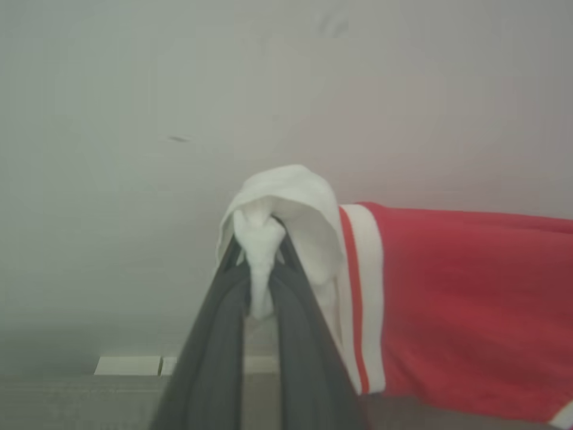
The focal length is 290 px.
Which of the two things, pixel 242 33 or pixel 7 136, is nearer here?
pixel 242 33

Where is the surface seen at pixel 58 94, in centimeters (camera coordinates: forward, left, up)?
(21.0, 18.0, 9.5)

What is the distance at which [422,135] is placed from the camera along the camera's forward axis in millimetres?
239

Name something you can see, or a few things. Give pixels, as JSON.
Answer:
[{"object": "garment", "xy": [486, 299]}]

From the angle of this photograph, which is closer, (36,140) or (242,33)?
(242,33)

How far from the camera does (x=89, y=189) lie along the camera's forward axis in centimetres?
25.8

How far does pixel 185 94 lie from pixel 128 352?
29.7cm

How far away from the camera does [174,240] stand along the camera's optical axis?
0.293 m

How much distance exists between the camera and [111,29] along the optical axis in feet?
0.618

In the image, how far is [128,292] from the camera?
30.8cm

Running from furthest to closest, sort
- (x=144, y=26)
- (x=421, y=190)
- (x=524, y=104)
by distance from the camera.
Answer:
(x=421, y=190), (x=524, y=104), (x=144, y=26)

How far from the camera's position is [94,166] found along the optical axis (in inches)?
9.70

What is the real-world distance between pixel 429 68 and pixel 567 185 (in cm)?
18.9

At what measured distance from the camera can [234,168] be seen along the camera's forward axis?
0.252 meters

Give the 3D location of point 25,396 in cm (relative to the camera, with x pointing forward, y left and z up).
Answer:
(20.6, 20.0, -14.1)

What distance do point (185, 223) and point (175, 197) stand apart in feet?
0.098

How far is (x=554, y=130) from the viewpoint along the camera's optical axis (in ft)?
0.761

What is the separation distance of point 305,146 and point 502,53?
0.148 meters
